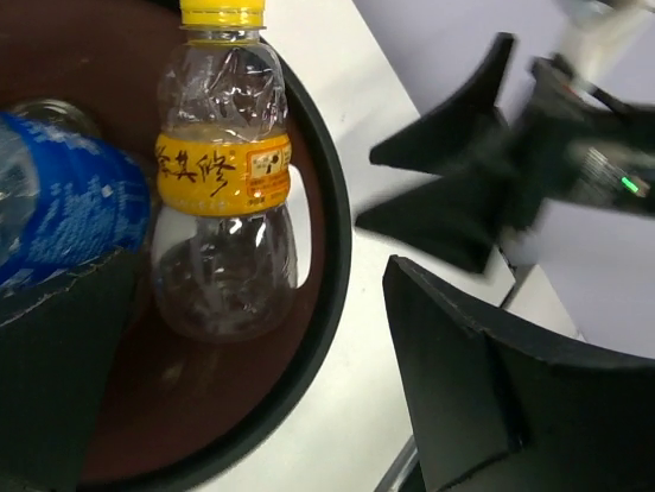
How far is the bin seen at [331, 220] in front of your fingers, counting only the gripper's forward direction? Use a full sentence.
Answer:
The along-axis distance from the fingertips to the bin seen at [331, 220] works out to 0.052 metres.
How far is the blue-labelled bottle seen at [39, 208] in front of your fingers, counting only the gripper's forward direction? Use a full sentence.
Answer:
The along-axis distance from the fingertips to the blue-labelled bottle seen at [39, 208] works out to 0.013 metres.
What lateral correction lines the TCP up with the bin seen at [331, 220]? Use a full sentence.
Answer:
In the left-right direction, the bin seen at [331, 220] is displaced from the claw by 0.032 metres to the right.
